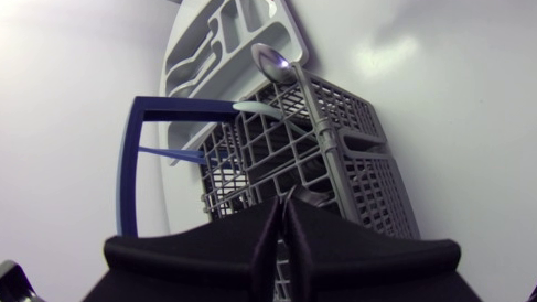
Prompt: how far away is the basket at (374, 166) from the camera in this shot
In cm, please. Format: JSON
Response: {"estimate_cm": 18.0}

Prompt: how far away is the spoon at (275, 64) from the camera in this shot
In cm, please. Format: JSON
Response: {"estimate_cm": 15.5}

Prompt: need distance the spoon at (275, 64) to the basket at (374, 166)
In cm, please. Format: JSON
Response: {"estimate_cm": 10.5}

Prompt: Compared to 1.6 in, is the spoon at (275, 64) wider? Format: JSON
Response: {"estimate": false}

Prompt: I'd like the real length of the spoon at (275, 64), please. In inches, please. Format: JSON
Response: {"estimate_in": 1.4}

